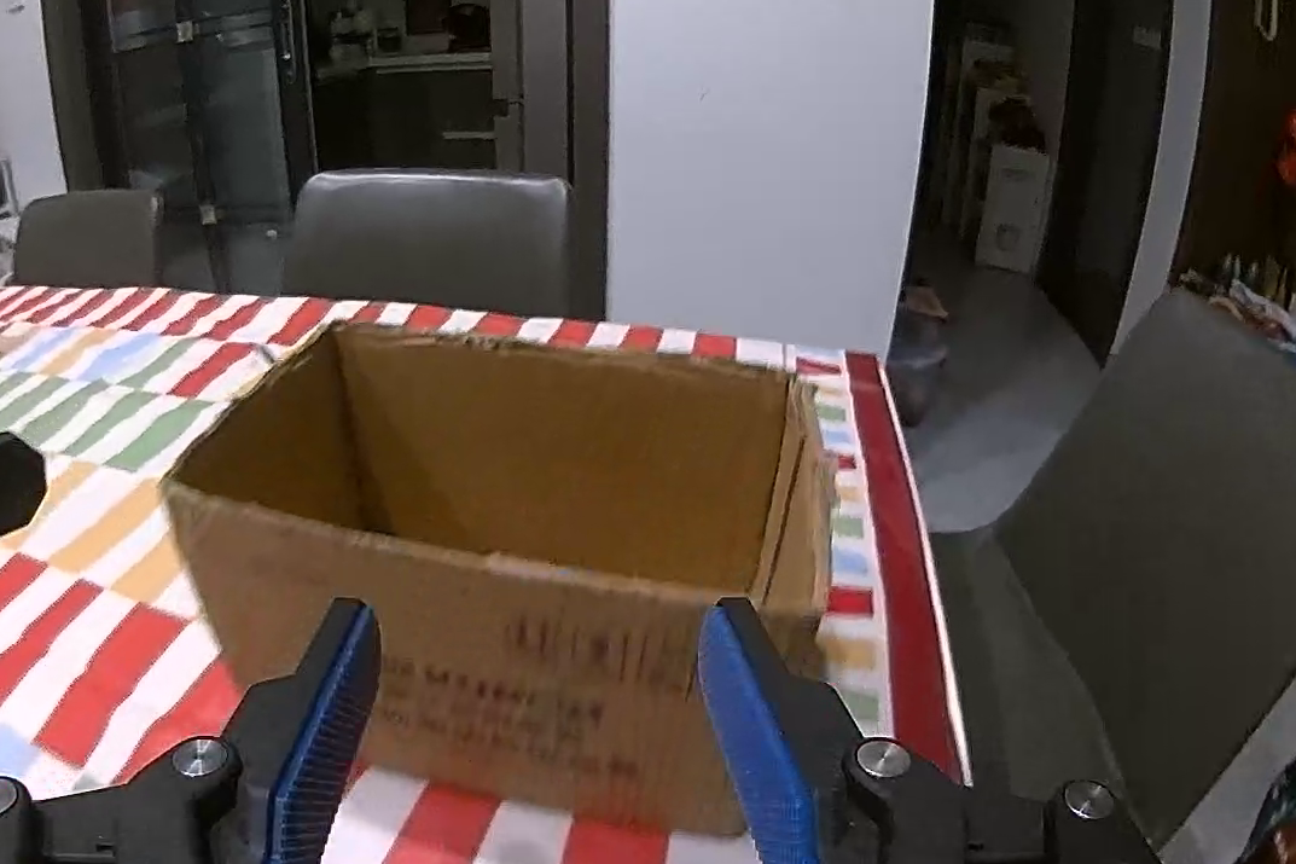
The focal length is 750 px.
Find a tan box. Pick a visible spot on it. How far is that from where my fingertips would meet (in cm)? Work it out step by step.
Where the fingertips would meet: pixel (545, 619), depth ≈ 12.9 cm
Tan box: pixel (539, 516), depth ≈ 38.8 cm
Forward = object depth - fingertip depth = 38.8 - 12.9 = 25.9 cm
Right of the fingertips ≈ -0.1 cm
Down from the fingertips ≈ 1.7 cm
Distance = √(forward² + right² + down²) = √(25.9² + (-0.1)² + 1.7²) = 26.0 cm
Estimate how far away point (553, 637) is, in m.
0.220
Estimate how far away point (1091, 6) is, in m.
2.175
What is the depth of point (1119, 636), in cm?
52.8
